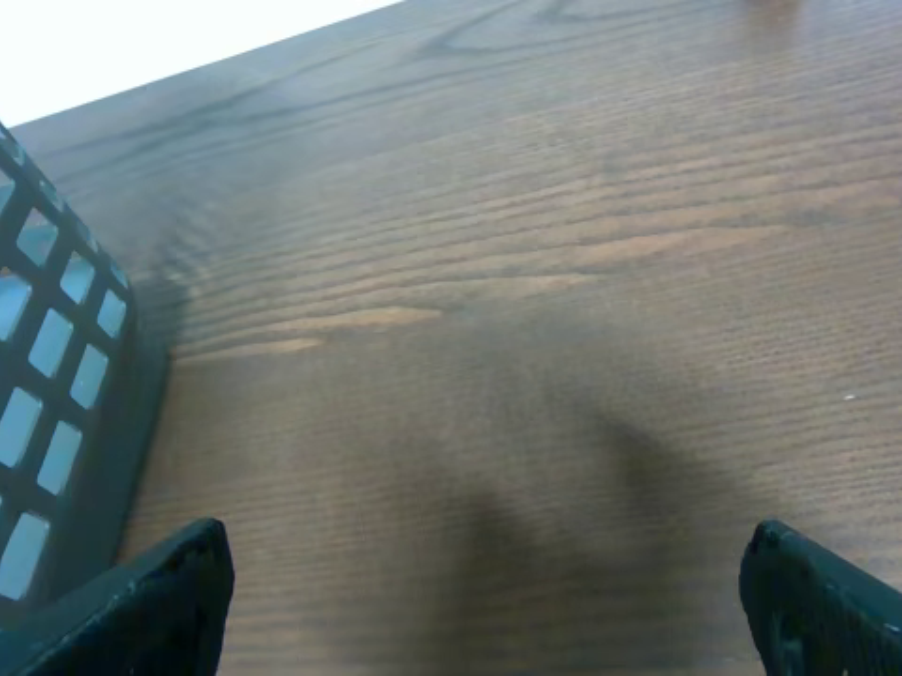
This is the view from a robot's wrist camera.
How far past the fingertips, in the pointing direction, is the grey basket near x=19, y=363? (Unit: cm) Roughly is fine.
11 centimetres more.
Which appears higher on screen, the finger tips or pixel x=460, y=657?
In the picture, the finger tips appear higher than pixel x=460, y=657.
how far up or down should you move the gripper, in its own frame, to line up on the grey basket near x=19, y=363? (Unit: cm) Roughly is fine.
It's 3 centimetres down in the gripper's frame.
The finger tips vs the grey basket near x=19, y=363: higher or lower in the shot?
The finger tips are lower in the shot.
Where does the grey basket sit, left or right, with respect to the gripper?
Hmm, left.
